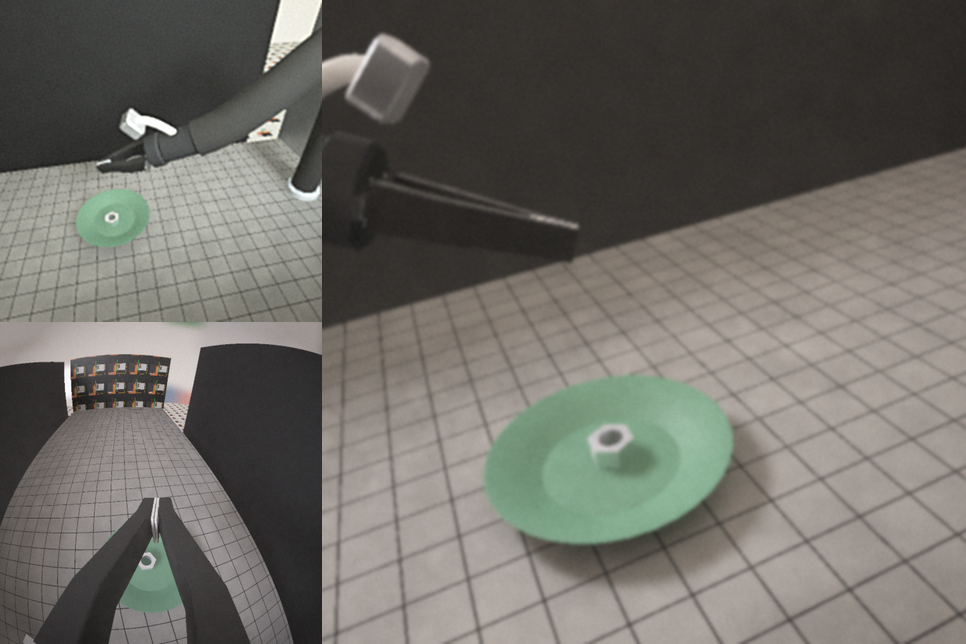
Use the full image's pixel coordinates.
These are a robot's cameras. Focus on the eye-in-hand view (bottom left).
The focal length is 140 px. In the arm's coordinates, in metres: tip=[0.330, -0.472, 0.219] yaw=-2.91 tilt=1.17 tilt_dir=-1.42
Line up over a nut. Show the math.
Nut: pixel (148, 556)
Going straight down, the gripper lands at: (148, 561)
Offset right in the picture ≈ -0.002 m
Offset up in the picture ≈ 0.006 m
Picture right, in the arm's axes = (cos(yaw), sin(yaw)) = (cos(-2.91), sin(-2.91)) = (-0.973, -0.230)
Picture up, in the arm's axes = (-sin(yaw), cos(yaw)) = (0.230, -0.973)
Move = offset right × picture right + offset up × picture up = -0.002 × (-0.973, -0.230) + 0.006 × (0.230, -0.973) = (0.003, -0.005) m
New position = tip + move = (0.330, -0.472) + (0.003, -0.005) = (0.333, -0.477) m
Length of the move = √(0.003² + (-0.005)²) = 0.006 m
Lined up before the move (within 0.02 m)? 0.006 < 0.02, so yes
